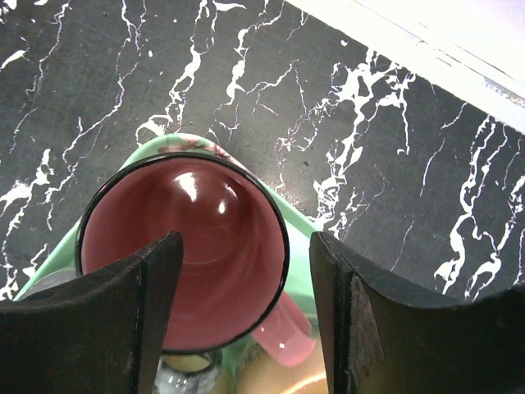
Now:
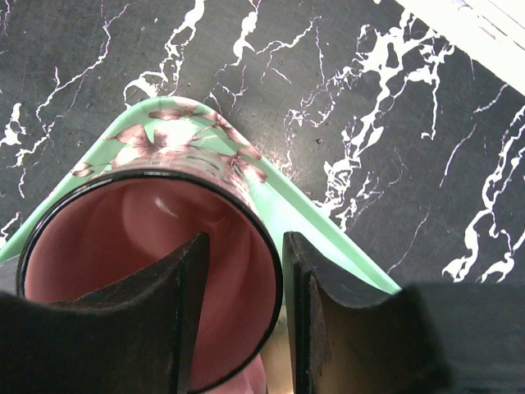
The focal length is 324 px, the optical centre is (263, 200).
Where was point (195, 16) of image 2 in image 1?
[193, 67]
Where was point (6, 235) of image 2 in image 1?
[35, 265]
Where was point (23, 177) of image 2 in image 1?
[51, 212]
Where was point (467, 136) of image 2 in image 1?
[438, 149]
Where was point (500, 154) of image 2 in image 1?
[471, 163]
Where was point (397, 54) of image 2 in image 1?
[367, 85]
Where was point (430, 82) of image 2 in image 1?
[398, 106]
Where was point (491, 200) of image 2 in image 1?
[470, 205]
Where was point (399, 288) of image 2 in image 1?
hidden
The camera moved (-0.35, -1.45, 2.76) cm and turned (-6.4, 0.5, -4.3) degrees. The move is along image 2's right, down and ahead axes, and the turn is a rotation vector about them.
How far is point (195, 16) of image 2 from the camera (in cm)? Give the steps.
Same point in image 1: (193, 67)
Lens distortion: small
With the camera's turn undone = (193, 67) rotated by (6.4, -0.5, 4.3) degrees = (198, 17)
Shift in x = 198 - 195 = 3 px, too small to triangulate
Depth ≈ 19.9 cm
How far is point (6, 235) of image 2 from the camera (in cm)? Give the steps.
Same point in image 1: (35, 265)
Lens distortion: small
With the camera's turn undone = (35, 265) rotated by (6.4, -0.5, 4.3) degrees = (31, 211)
Shift in x = 31 - 6 = 25 px
Pixels from centre = 31 - 263 = -232 px
Depth = (focal length * move right - pixels from centre * move ahead) / shift = (324 * (-0.35) - (-232) * 2.76) / 25 = (-113.4 - (-640.32)) / 25 = 526.92 / 25 = 21.1 cm
